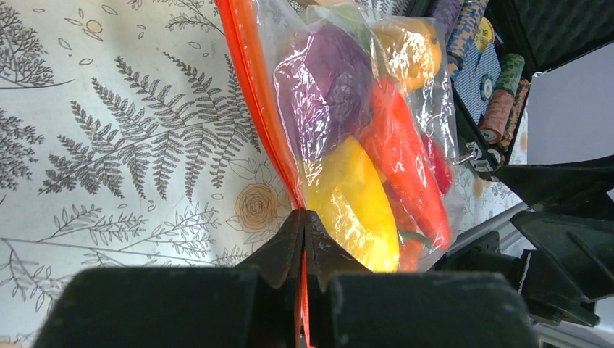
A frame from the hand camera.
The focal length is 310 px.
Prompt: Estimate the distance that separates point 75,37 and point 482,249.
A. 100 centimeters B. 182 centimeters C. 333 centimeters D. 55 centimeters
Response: D

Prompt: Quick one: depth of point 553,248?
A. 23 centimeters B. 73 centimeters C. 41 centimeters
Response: A

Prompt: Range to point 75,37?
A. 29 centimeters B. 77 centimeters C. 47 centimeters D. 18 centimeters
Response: D

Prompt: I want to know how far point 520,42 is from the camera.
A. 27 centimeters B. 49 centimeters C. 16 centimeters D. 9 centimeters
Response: B

